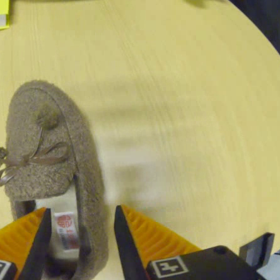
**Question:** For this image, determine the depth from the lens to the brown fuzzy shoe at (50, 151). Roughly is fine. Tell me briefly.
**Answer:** 16 cm.

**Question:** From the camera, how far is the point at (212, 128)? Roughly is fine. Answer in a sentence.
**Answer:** It's roughly 27 cm from the lens.

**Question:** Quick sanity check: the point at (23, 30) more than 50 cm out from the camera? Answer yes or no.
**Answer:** No.

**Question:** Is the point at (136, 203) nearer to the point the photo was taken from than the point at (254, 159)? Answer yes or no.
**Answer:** Yes.

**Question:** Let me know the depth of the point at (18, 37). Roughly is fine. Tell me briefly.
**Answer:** Around 27 cm.

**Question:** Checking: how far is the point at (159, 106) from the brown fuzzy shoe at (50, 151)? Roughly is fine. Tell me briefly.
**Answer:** About 16 cm apart.

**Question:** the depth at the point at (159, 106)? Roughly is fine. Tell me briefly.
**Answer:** Somewhere near 27 cm.

